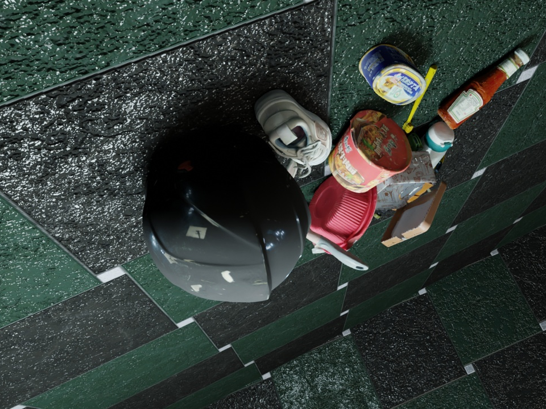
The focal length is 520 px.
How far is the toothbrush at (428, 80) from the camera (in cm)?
103.3
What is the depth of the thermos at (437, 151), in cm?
122.2
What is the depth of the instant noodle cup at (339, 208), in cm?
111.6
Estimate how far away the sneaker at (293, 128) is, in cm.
88.1
